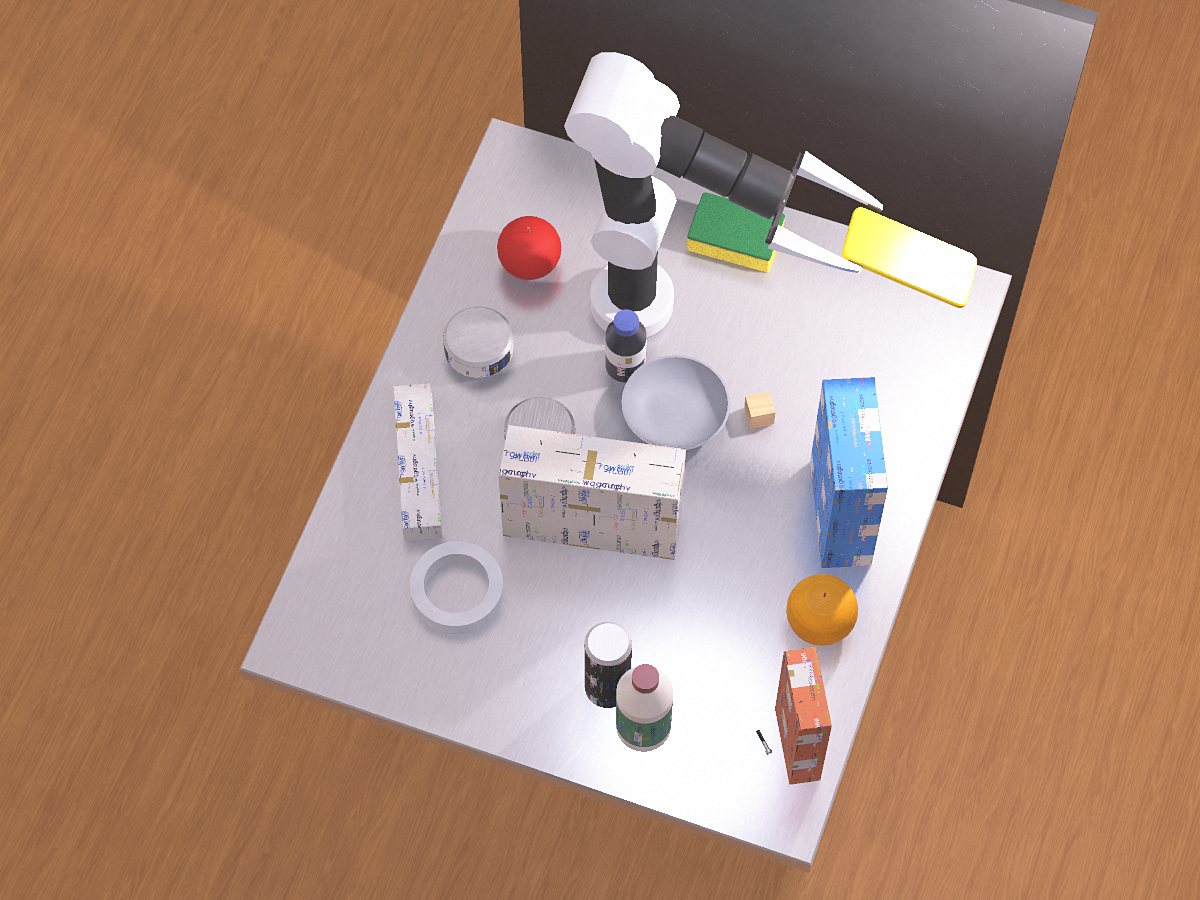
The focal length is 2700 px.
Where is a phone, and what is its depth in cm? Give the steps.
Location: (910, 257)
Edge pixels: (848, 231), (971, 283)
Size in pixels = √((971 − 848)² + (283 − 231)²) = 134 px
Physical size ≈ 15.3 cm
Distance from the camera = focal length × physical size ÷ size in pixels = 2700 × 15.3 ÷ 134 = 308.3 cm
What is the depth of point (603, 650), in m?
2.980
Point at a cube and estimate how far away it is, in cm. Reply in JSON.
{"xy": [759, 410], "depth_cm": 323.7}
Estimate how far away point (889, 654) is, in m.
4.104
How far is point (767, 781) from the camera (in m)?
3.052
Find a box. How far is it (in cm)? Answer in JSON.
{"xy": [802, 715], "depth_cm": 290.8}
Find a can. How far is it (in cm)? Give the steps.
Location: (478, 342)
Edge pixels: (478, 307), (478, 377)
Size in pixels = 377 − 307 = 70 px
Physical size ≈ 8.9 cm
Distance from the camera = focal length × physical size ÷ size in pixels = 2700 × 8.9 ÷ 70 = 343.3 cm
